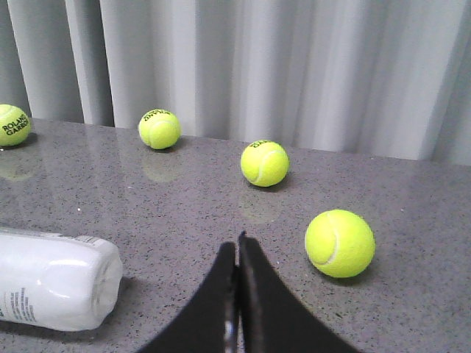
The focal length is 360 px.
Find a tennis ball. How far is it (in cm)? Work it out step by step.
Position in the image: (339, 242)
Edge pixels: (305, 243), (374, 243)
Apparent span = 374 - 305 = 69 px
Actual span ≈ 6.6 cm
Distance = focal length · actual span / apparent span = 360 · 6.6 / 69 = 34.4 cm
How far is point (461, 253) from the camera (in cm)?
41.4
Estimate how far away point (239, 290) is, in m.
0.09
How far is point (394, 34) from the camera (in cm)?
58.0
